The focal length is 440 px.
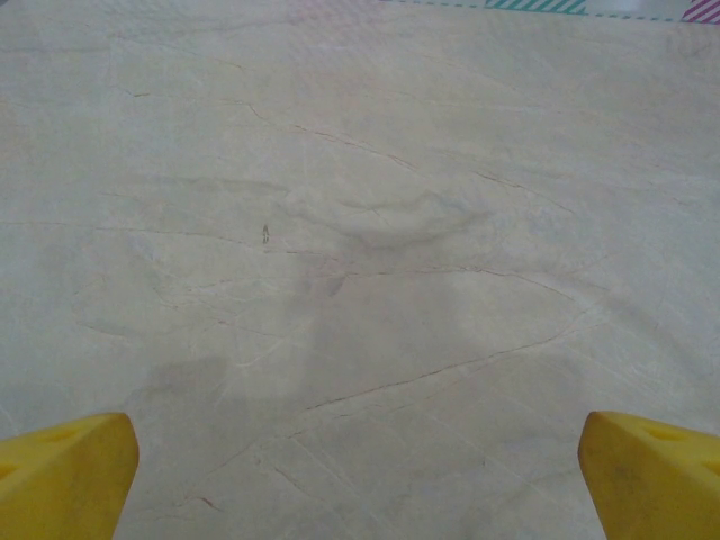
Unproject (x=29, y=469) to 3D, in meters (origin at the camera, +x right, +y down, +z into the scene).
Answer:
(-0.050, 0.031, 0.067)

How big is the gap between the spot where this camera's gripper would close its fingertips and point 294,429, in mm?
58

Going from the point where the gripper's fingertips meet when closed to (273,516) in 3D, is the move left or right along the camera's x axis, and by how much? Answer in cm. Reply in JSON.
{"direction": "left", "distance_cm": 2.4}

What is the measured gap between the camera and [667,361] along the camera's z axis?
0.167 metres

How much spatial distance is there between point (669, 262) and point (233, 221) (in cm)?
19.9

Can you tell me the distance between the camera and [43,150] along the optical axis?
22.2 cm

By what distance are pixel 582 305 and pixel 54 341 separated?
0.672 feet

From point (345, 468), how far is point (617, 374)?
4.18 inches

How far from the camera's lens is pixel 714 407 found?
15.7 centimetres

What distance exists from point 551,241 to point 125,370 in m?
0.184

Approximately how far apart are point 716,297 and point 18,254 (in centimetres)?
29.6

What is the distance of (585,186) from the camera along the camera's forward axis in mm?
228

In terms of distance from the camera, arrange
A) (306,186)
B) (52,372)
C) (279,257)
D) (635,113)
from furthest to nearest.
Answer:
1. (635,113)
2. (306,186)
3. (279,257)
4. (52,372)

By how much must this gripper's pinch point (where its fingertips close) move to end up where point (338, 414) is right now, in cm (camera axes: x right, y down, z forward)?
(-0.6, 1.3, 5.6)

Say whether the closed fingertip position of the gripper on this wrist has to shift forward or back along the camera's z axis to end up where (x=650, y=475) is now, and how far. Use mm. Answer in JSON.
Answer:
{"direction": "back", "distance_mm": 20}

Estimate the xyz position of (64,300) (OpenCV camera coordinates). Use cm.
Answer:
(-11.2, 1.1, 17.0)

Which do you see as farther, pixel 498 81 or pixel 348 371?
pixel 498 81

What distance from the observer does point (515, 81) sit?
0.288 metres

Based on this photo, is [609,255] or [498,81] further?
[498,81]

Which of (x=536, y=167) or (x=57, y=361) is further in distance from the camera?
(x=536, y=167)

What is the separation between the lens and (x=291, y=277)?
7.17 inches

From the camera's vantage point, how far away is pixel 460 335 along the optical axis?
0.557ft

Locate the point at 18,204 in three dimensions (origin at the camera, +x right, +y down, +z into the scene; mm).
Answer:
(-153, -31, 199)

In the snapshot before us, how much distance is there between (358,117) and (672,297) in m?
0.179

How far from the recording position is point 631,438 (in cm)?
7.7

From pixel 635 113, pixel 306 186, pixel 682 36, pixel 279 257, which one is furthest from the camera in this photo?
pixel 682 36

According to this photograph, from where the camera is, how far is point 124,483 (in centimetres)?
9.0
